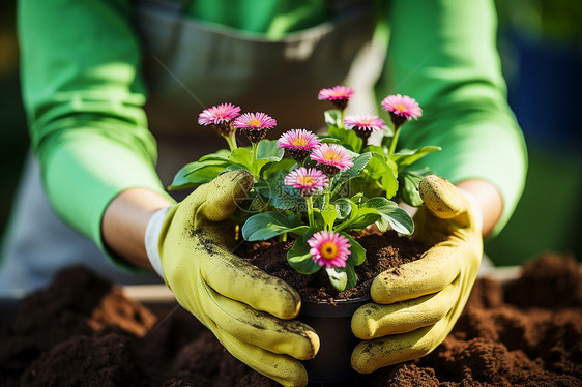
width across the potted plant = 8.7 inches.
true distance the yellow-green gardening glove seen at (423, 283) to the green leaf seen at (268, 226) = 5.4 inches.
